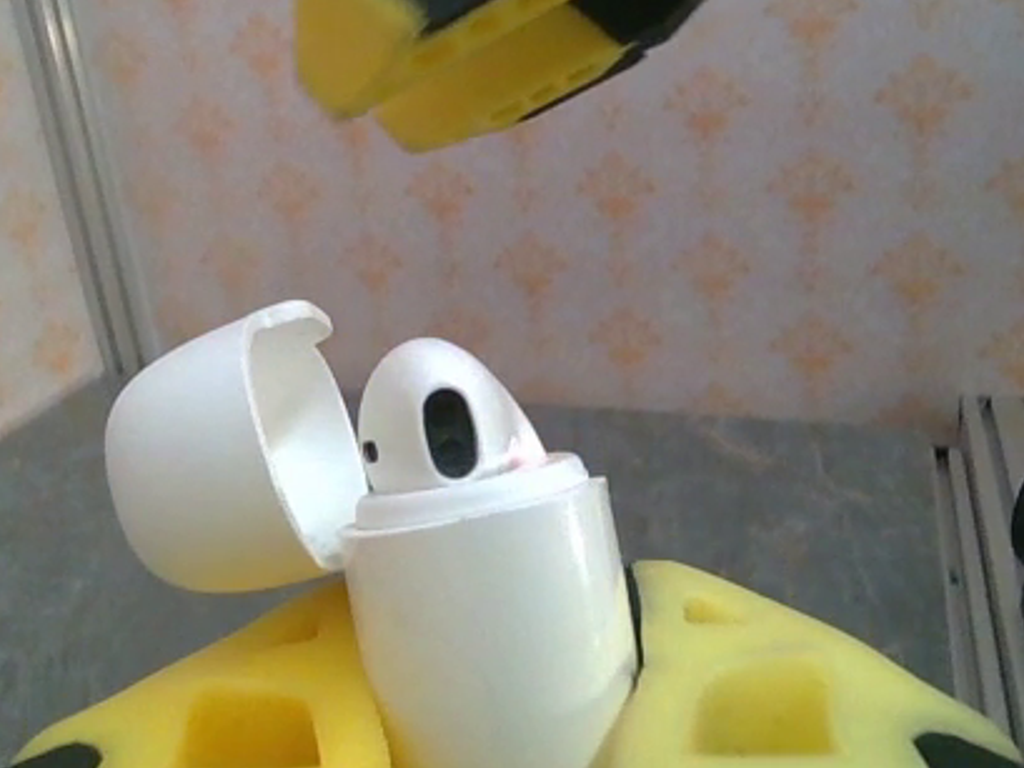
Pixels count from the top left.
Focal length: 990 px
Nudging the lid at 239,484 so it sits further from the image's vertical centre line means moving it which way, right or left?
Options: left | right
left

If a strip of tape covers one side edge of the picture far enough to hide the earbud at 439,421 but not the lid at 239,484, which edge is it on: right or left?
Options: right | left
right

